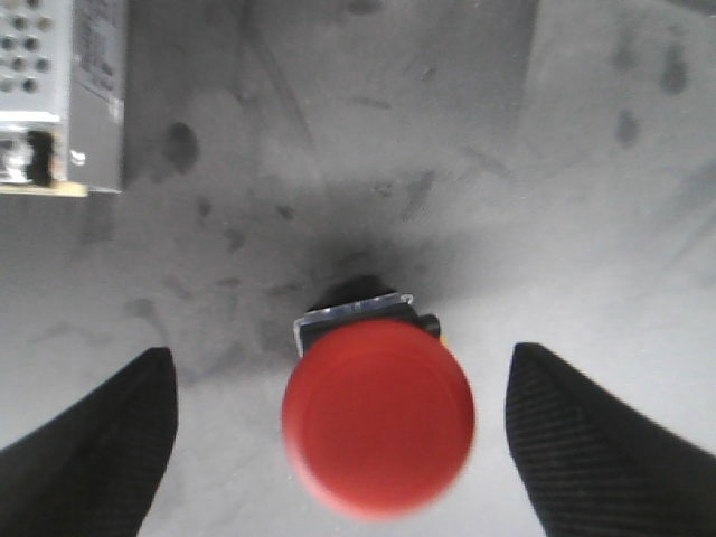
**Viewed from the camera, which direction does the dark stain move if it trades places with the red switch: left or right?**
left

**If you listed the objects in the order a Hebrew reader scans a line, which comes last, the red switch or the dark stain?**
the red switch

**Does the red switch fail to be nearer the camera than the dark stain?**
no

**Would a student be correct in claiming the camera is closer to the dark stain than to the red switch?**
no

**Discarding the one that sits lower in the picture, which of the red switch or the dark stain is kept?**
the dark stain

